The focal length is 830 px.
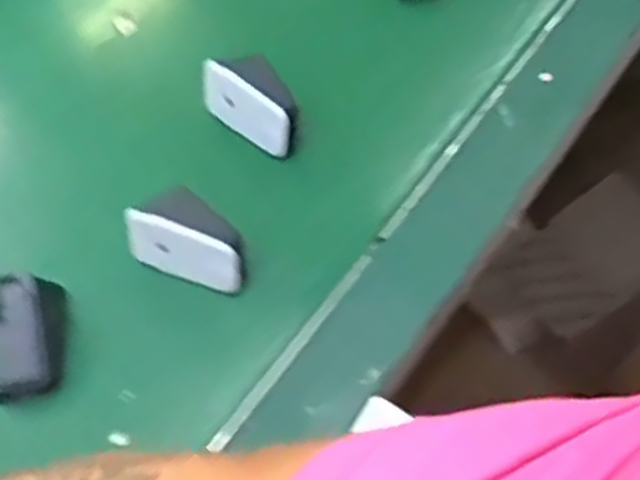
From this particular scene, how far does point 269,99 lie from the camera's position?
1.670 feet

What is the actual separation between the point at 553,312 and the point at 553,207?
0.533 ft

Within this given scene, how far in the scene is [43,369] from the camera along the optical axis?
0.462 m

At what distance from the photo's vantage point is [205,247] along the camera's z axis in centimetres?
46.8

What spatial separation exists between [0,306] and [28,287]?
0.064 feet

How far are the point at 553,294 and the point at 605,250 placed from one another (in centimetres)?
21.8

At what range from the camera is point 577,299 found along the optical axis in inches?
47.96

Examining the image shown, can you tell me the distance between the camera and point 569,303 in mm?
1214

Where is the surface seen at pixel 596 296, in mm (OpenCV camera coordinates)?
(407, 82, 1227)

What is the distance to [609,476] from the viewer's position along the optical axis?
0.779 ft

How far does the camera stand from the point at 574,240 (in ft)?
4.517

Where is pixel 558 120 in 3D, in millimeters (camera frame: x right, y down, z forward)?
(154, -77, 534)

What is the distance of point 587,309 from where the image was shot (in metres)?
1.218

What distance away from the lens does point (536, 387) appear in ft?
3.480

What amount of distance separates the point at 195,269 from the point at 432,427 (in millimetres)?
222

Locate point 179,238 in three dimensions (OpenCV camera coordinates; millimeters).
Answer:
(-79, -1, 472)
